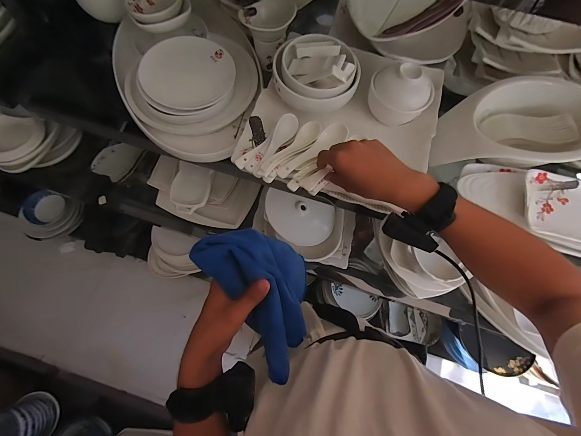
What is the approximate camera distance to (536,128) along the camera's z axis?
1.643 feet

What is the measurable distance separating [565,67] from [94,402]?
179.3 cm

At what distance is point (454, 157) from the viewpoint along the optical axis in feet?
1.76

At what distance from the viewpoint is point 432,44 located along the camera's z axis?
0.60 metres

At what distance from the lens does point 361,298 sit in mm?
1075

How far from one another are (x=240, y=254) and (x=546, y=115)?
62.0cm

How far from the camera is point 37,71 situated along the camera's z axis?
59.2cm

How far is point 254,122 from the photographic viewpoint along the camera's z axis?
49.4cm

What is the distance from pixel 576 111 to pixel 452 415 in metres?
0.58

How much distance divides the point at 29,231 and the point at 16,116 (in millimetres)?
665

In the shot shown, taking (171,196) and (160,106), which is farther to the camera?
(171,196)

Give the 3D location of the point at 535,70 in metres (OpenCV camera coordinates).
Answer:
(0.491, -0.297, 0.551)

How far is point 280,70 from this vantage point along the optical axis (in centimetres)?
46.7

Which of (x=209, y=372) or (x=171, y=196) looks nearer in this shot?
(x=209, y=372)

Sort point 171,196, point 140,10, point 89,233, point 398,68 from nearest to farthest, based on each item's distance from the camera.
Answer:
point 398,68, point 140,10, point 171,196, point 89,233

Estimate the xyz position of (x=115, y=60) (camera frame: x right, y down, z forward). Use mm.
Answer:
(-353, -316, 554)

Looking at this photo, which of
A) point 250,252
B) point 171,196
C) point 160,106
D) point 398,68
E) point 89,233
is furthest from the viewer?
point 89,233

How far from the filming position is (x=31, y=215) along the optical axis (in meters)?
1.17

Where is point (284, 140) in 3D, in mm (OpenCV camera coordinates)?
(-10, -136, 484)

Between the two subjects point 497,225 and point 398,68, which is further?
point 398,68

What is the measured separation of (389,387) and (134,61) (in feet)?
2.32

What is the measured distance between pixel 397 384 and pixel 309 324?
0.661 feet

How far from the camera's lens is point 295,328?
0.34 m
